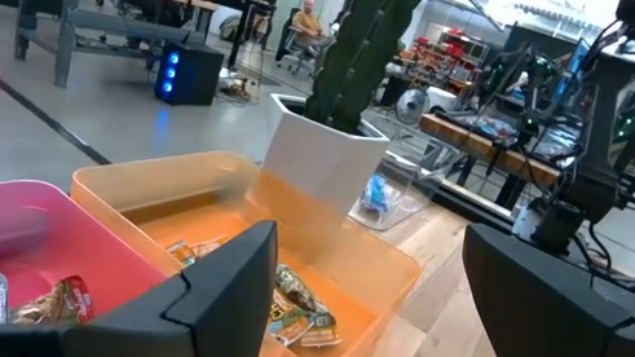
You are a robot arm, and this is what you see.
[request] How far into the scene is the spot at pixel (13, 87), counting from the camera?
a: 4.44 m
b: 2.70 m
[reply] b
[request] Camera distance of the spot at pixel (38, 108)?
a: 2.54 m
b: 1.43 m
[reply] a
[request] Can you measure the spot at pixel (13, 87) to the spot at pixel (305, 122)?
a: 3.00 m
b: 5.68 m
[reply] a
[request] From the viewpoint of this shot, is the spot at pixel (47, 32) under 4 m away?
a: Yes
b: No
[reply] a
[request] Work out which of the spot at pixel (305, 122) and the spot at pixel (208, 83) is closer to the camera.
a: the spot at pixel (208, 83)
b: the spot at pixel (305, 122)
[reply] b
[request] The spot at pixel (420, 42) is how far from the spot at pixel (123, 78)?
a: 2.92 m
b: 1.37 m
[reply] a
